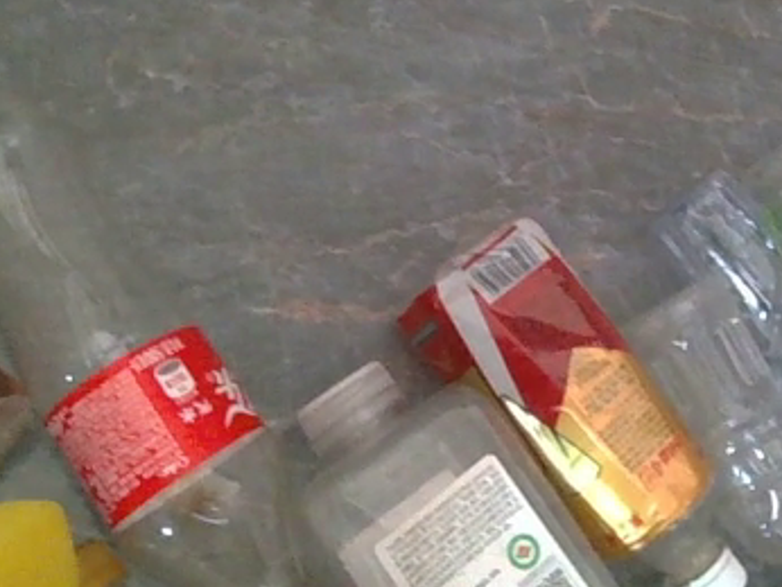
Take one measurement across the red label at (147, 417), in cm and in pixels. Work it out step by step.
True size ≈ 4.5 cm
Opposite edges: (111, 365), (188, 474)
Size in the image = √((188 - 111)² + (474 - 365)²) = 133 px
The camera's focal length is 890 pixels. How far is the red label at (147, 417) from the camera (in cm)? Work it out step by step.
Distance from the camera = focal length × true size / size in the image = 890 × 4.5 / 133 = 30.1 cm
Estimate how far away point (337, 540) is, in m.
0.310
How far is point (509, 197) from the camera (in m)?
0.460
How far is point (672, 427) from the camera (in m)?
0.367
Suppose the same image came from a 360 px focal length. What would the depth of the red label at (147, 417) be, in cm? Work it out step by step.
Distance from the camera = focal length × true size / size in the image = 360 × 4.5 / 133 = 12.2 cm
